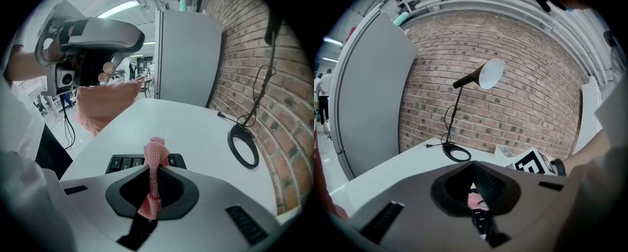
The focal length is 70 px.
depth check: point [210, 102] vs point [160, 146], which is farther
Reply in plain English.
Between point [210, 102] and point [160, 146], the object deeper in the scene is point [210, 102].

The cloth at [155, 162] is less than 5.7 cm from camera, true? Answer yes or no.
No

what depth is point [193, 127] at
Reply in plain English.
Judging by eye, point [193, 127] is 22.5 cm from the camera.

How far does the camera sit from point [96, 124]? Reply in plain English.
Relative to the camera, point [96, 124] sits at a depth of 43.5 cm.

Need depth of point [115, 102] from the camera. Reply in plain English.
Judging by eye, point [115, 102] is 43.3 cm from the camera.

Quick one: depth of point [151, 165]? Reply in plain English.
Point [151, 165] has a depth from the camera of 9.6 cm.

